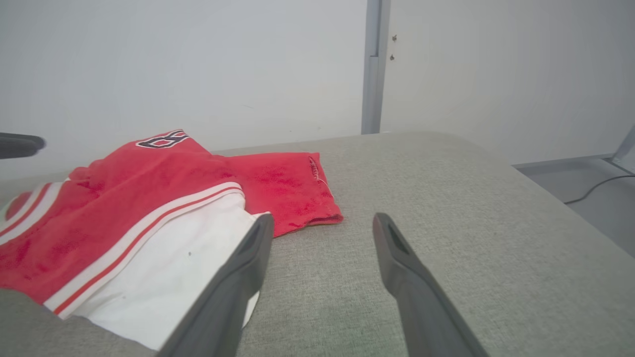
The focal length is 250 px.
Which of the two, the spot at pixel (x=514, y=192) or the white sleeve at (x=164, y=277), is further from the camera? It's the spot at pixel (x=514, y=192).
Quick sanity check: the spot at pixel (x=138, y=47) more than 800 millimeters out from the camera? no
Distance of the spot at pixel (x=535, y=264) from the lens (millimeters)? Maybe 182 millimeters.
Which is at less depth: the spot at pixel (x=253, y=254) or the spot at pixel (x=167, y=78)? That's the spot at pixel (x=253, y=254).
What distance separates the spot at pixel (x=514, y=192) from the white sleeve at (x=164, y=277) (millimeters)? I get 332 millimeters.
